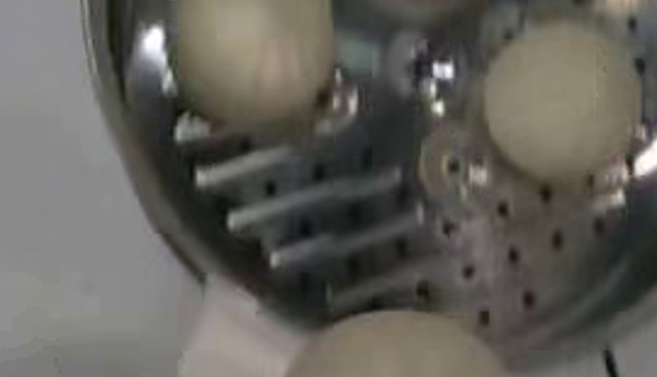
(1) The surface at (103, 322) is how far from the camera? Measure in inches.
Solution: It's roughly 19.7in from the lens.
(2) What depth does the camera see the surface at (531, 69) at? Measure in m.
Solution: Its depth is about 0.363m.
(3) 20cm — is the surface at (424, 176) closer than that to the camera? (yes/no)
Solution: no
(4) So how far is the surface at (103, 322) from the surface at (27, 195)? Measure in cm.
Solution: It comes to 9.2cm.
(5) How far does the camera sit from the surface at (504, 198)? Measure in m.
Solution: Estimated at 0.384m.
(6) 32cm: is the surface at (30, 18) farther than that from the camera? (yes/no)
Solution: yes
